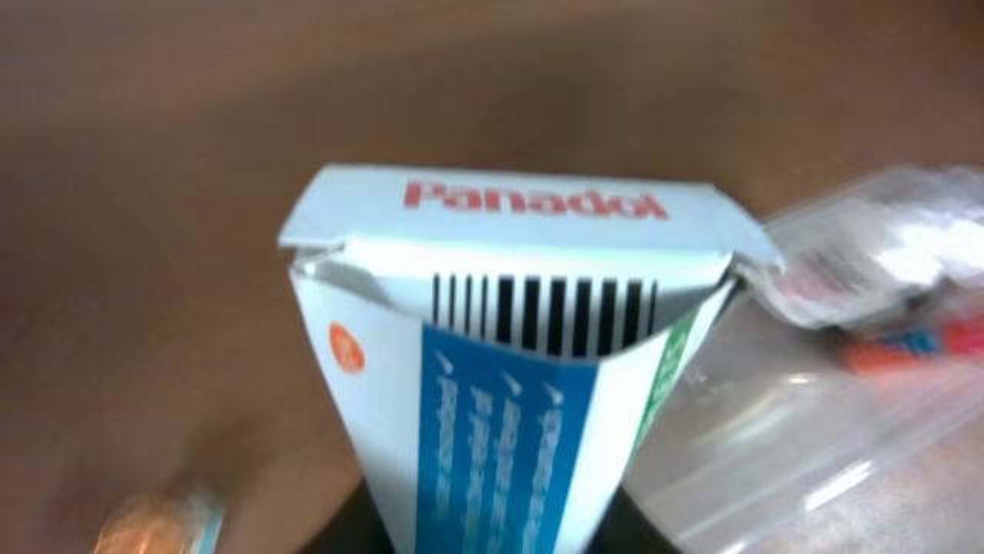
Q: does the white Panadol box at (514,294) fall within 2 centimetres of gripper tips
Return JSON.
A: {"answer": false}
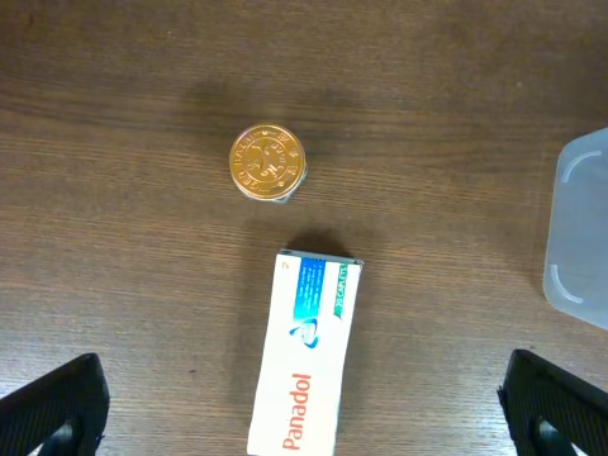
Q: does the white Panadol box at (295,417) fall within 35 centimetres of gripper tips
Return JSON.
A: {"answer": true}
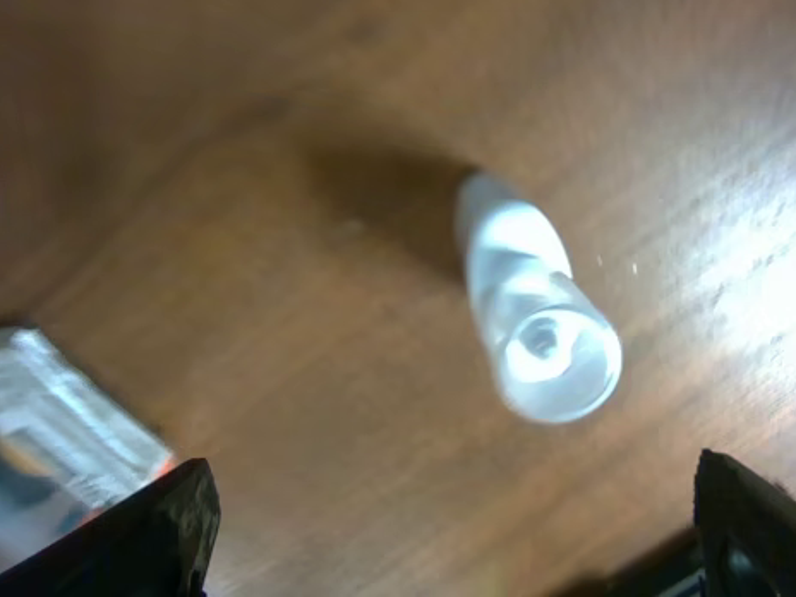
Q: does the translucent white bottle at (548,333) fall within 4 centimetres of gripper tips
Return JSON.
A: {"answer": false}
